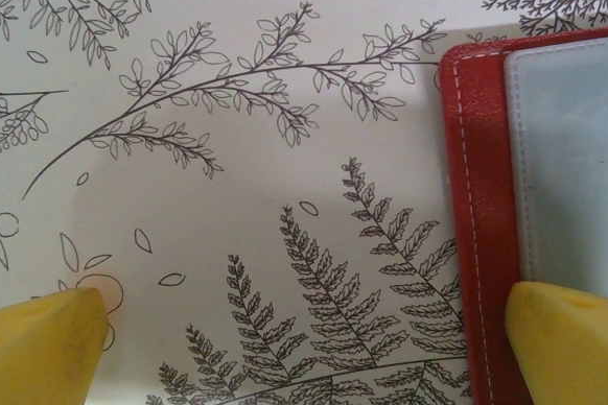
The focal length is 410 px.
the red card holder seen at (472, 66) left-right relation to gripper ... Right.
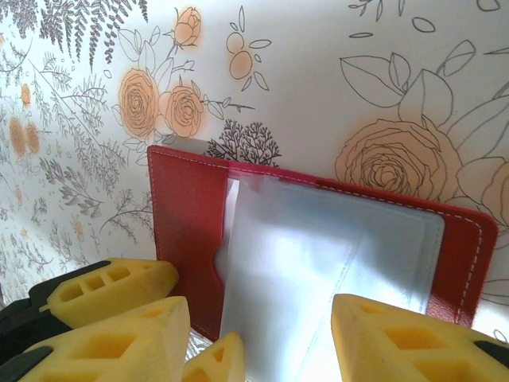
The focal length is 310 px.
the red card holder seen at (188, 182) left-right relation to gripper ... Left.
